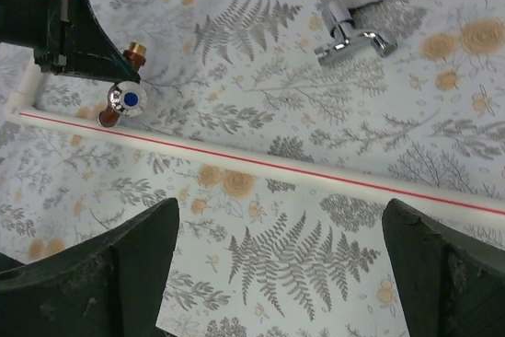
Q1. If this photo were flipped top to bottom, would the silver faucet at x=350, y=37 appear to the right or left of the shiny round knob?
A1. right

Q2. Reading the picture like a line of English text, which of the shiny round knob or the silver faucet would you reach last?
A2. the silver faucet

Q3. If the picture were flipped upside down, would the shiny round knob be above the silver faucet?
A3. yes

